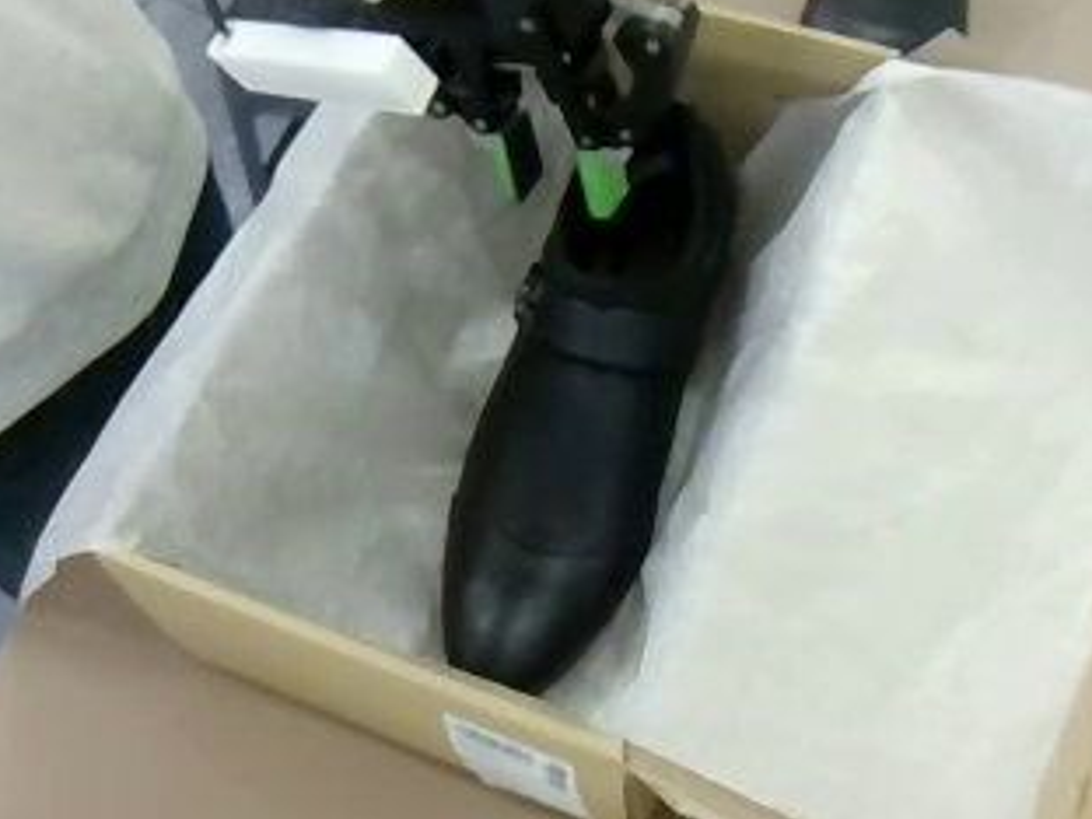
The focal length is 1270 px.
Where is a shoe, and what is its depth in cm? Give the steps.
Position in the image: (551, 533)
Edges: (505, 366), (674, 422)
Apparent size = sqrt((674 - 505)^2 + (422 - 366)^2) = 178 px
Actual size ≈ 7.4 cm
Distance from the camera = focal length * actual size / apparent size = 1270 * 7.4 / 178 = 52.8 cm
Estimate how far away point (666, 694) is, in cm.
39.7
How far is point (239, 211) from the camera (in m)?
1.854
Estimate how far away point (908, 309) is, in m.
0.462
